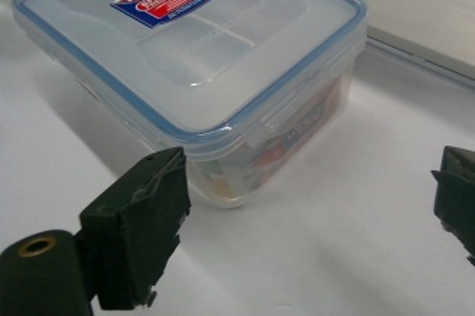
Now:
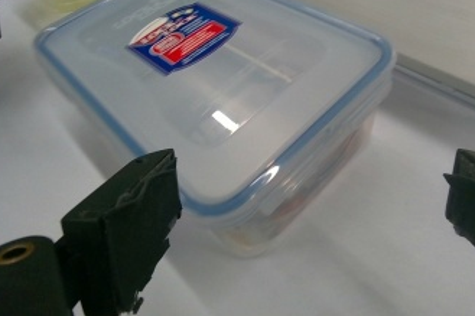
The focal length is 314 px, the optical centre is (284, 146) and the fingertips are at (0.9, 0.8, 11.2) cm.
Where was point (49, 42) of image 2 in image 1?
[29, 2]
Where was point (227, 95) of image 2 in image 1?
[211, 43]
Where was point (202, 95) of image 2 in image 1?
[187, 44]
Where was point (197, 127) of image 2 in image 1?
[182, 71]
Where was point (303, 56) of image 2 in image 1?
[284, 12]
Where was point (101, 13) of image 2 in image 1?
out of view
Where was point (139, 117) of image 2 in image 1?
[125, 64]
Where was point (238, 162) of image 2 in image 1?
[222, 99]
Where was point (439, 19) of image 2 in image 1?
out of view
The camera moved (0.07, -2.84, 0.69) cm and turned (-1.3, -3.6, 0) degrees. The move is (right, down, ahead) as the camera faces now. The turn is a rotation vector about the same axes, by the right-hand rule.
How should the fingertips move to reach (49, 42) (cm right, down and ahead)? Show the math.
In image 1: (29, 2)
Lens distortion: small
With the camera's turn undone = (29, 2) rotated by (1.3, 3.6, 0) degrees = (58, 0)
Parallax in y = 0 − 42 = -42 px
Pixels from centre = 0 − 146 = -146 px
Depth = (focal length × move down − pixels from centre × move ahead) / parallax = (314 × (-2.84) − (-146) × 0.69) / (-42) = (-891.76 − (-100.74)) / (-42) = -791.02 / (-42) = 18.8 cm
Right of the camera = (x − centre x) × depth / focal length = (49 − 284) × 18.8 / 314 = -14.1 cm
Down from the camera = (y − centre y) × depth / focal length = (42 − 146) × 18.8 / 314 = -6.2 cm
From the fingertips = (right, down, depth) − fingertips = (-14.1, -6.2, 18.8) − (0.9, 0.8, 11.2) = (-15.0, -7.0, 7.6) cm
Between the fingers? no
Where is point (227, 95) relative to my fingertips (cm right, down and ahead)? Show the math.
In image 1: (211, 43)
Lens distortion: small
With the camera's turn undone = (211, 43) rotated by (1.3, 3.6, 0) degrees = (231, 36)
Parallax in y = 36 − 95 = -59 px
Pixels from centre = 36 − 146 = -110 px
Depth = (focal length × move down − pixels from centre × move ahead) / parallax = (314 × (-2.84) − (-110) × 0.69) / (-59) = (-891.76 − (-75.9)) / (-59) = -815.86 / (-59) = 13.8 cm
Right of the camera = (x − centre x) × depth / focal length = (227 − 284) × 13.8 / 314 = -2.5 cm
Down from the camera = (y − centre y) × depth / focal length = (95 − 146) × 13.8 / 314 = -2.2 cm
From the fingertips = (right, down, depth) − fingertips = (-2.5, -2.2, 13.8) − (0.9, 0.8, 11.2) = (-3.4, -3.0, 2.6) cm
Between the fingers? no
